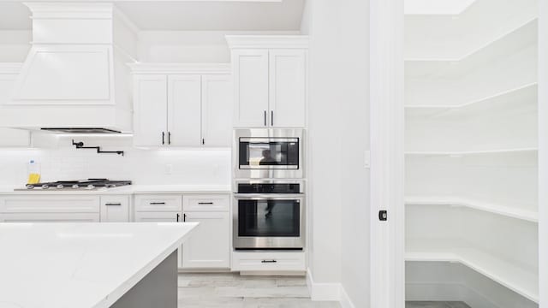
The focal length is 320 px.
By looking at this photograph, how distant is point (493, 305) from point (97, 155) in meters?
4.08

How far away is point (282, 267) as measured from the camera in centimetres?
311

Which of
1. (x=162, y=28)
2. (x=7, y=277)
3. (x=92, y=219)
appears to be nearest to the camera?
(x=7, y=277)

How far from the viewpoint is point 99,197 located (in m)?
3.12

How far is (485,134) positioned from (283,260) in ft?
6.64

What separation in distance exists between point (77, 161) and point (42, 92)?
0.90m

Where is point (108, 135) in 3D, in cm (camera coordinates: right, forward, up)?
(-189, 367, 21)

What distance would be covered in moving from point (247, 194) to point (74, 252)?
2.13 metres

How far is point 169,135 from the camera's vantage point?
11.2ft

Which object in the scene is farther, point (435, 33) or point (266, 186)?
point (266, 186)

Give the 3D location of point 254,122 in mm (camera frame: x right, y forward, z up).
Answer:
(-188, 3145, 306)

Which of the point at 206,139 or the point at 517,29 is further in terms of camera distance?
the point at 206,139

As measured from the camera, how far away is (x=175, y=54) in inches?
151

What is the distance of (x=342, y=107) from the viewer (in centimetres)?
256

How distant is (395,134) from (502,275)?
121 cm

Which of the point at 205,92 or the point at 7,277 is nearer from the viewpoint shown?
the point at 7,277

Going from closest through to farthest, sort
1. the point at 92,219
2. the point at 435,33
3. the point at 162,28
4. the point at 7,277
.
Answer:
the point at 7,277
the point at 435,33
the point at 92,219
the point at 162,28

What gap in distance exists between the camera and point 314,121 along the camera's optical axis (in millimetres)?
2736

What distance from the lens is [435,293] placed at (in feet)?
8.55

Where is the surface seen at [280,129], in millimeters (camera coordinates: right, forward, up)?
(63, 3141, 238)

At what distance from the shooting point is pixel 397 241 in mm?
1530

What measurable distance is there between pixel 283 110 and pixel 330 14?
958 mm

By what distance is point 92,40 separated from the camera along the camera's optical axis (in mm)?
3213
